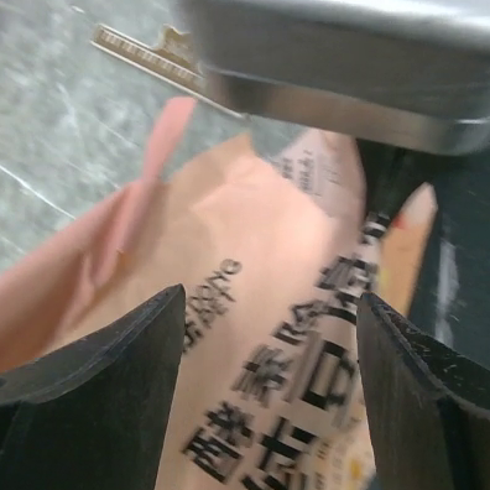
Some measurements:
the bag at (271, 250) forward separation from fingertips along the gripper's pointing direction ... 0.06 m.
